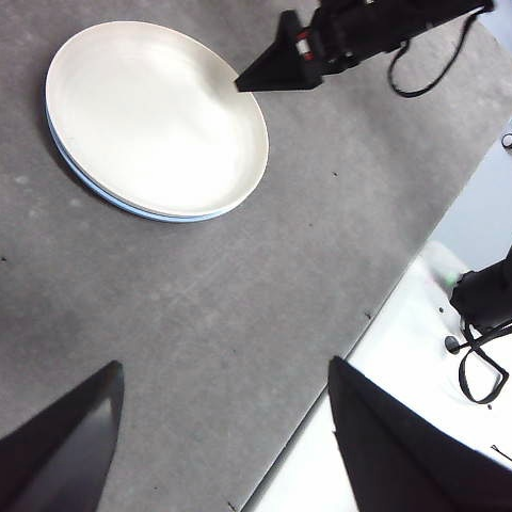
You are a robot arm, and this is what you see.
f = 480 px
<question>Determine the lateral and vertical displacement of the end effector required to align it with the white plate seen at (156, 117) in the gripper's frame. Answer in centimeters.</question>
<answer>left by 6.9 cm, up by 3.4 cm</answer>
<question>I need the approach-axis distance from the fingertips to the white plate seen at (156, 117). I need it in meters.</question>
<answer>0.371 m</answer>
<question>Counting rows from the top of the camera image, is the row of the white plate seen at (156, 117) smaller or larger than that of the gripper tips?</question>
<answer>smaller</answer>
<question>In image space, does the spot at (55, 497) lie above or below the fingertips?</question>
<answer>below</answer>
